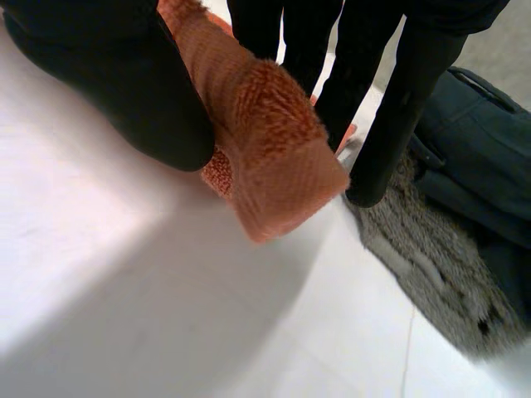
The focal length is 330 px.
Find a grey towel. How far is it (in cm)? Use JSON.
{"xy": [432, 266], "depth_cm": 23.9}
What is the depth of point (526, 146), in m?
0.180
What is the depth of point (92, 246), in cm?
15.7
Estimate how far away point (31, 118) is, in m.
0.181
